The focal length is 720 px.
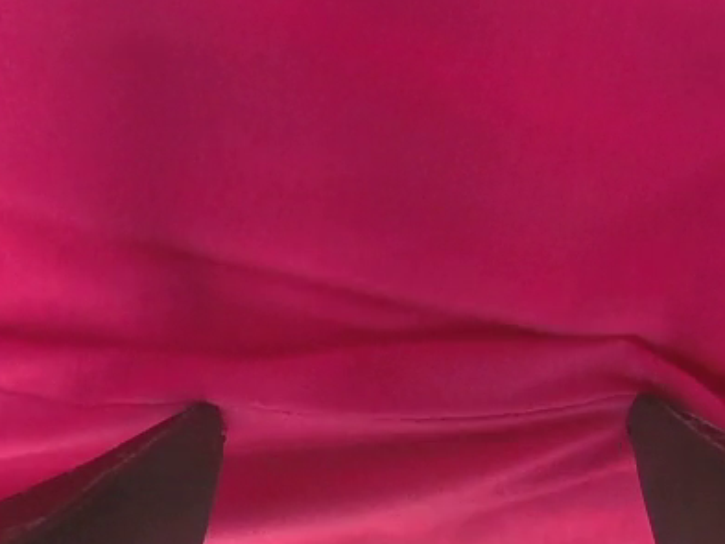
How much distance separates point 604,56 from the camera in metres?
0.121

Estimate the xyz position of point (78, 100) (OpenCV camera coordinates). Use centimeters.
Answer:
(-5.0, -3.0, 13.6)

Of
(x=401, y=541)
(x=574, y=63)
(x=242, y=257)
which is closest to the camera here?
(x=574, y=63)

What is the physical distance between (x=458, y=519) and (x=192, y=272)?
0.081m

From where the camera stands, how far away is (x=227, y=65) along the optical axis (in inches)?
5.19

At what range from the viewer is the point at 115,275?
0.491ft

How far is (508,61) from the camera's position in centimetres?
12.4

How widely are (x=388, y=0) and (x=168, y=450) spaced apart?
0.084 metres

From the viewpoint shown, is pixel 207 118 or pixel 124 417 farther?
pixel 124 417

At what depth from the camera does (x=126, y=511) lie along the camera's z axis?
10.5cm

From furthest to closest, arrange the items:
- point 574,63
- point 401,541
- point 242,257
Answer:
point 401,541, point 242,257, point 574,63

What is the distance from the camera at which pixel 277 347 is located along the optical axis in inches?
5.93

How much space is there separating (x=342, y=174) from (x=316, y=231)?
1.2 centimetres

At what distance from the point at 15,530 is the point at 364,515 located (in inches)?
3.51

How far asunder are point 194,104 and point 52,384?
0.222ft

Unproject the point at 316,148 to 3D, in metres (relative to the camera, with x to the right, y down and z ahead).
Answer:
(-0.008, -0.022, 0.135)

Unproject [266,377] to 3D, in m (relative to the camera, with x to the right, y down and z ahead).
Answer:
(-0.020, 0.022, 0.150)

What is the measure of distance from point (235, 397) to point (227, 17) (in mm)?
74

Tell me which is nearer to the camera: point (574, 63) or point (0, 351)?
point (574, 63)

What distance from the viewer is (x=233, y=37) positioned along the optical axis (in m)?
0.130

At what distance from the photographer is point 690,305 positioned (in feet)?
0.442

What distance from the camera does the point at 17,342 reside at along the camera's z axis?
156 mm
